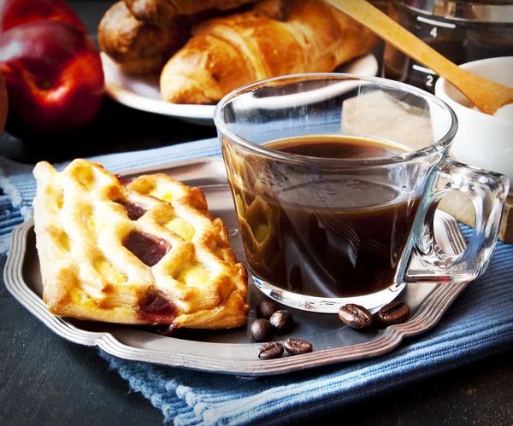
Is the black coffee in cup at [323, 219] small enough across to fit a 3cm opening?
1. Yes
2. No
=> 2
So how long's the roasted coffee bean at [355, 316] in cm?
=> 1.2cm
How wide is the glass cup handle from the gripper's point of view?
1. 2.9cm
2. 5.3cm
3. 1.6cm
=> 1
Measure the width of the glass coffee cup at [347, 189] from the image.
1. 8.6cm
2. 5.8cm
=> 1
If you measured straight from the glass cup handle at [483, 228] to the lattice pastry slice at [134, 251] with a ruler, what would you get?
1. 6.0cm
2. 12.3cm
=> 2
